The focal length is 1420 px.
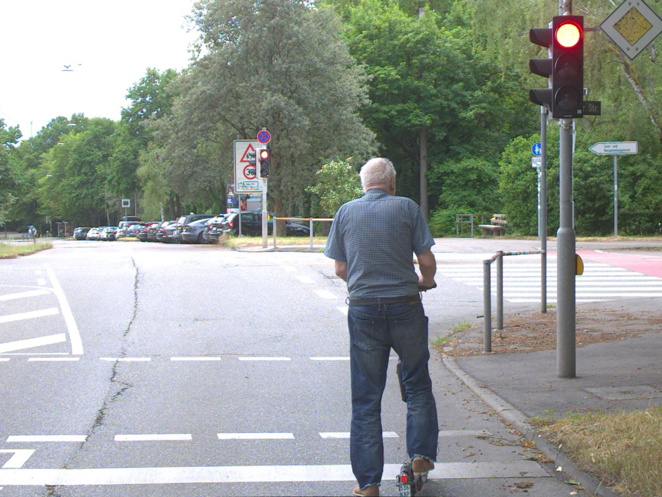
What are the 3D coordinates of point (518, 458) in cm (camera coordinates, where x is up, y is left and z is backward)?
(-132, -118, -897)

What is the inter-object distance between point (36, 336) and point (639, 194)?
98.2 feet

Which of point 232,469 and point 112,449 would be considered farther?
point 112,449

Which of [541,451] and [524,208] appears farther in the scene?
[524,208]

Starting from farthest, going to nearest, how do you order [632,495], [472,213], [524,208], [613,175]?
[472,213] → [524,208] → [613,175] → [632,495]

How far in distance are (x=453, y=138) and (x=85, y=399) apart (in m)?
53.7

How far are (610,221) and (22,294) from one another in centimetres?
2583

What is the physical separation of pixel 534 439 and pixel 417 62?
5146 cm

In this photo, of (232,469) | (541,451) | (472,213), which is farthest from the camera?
(472,213)

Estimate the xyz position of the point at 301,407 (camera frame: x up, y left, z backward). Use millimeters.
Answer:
(-1254, 237, -11273)

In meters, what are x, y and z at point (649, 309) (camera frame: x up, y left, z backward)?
(-0.88, -4.63, -20.60)

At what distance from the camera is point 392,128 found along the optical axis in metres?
63.8

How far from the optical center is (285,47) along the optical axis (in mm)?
51926

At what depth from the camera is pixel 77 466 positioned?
28.2 ft

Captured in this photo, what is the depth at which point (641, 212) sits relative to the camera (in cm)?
4342

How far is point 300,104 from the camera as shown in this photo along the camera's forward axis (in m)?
51.3

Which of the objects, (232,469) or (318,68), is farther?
(318,68)

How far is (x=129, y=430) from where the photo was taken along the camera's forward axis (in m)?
10.0

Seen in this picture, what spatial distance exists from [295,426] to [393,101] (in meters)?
52.1

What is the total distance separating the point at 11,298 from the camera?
21.9 m

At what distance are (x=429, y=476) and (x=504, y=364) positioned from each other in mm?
6516

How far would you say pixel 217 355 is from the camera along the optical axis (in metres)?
14.7

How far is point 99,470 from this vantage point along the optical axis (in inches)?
332
